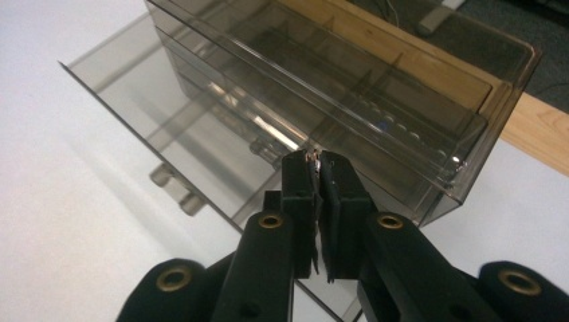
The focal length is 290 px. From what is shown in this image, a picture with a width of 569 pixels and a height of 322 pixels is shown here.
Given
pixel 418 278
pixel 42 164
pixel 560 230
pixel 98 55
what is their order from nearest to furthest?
pixel 418 278
pixel 98 55
pixel 560 230
pixel 42 164

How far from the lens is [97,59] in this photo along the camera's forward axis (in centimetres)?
19.1

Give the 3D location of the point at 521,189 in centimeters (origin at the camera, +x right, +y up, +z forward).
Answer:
(20.5, -2.5, 25.0)

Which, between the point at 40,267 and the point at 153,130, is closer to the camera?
the point at 40,267

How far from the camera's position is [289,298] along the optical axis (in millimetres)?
51

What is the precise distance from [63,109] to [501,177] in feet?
1.35

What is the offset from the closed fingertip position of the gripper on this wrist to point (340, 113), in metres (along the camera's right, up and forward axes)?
(0.022, 0.032, 0.047)

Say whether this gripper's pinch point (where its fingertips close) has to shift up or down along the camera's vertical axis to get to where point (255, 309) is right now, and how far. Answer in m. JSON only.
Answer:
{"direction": "down", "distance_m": 0.018}

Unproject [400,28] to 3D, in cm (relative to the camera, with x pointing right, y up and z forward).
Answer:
(9.1, 10.3, 22.7)

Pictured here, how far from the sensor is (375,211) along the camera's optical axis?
0.255 feet

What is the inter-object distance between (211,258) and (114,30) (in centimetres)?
28.8

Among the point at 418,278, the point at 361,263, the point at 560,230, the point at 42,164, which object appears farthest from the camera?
the point at 42,164

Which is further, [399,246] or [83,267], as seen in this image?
[83,267]

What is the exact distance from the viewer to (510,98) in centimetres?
16.3

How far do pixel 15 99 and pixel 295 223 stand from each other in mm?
348

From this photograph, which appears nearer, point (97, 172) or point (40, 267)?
point (40, 267)

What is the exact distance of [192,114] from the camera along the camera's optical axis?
0.926 ft

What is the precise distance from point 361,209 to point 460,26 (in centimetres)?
19.0

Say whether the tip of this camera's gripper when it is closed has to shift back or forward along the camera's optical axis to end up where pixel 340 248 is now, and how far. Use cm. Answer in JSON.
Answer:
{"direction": "back", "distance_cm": 3.4}

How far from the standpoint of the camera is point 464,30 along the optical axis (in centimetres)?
19.7

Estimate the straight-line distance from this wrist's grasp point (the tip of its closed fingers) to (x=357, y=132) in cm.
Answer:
5.5

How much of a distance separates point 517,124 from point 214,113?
11.96 inches

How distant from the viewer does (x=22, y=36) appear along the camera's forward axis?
12.85 inches

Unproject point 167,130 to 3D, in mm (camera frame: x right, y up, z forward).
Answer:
(-110, 28, 273)

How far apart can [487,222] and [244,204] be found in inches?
7.87

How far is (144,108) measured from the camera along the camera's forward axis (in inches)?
11.21

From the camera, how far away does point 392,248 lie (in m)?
0.06
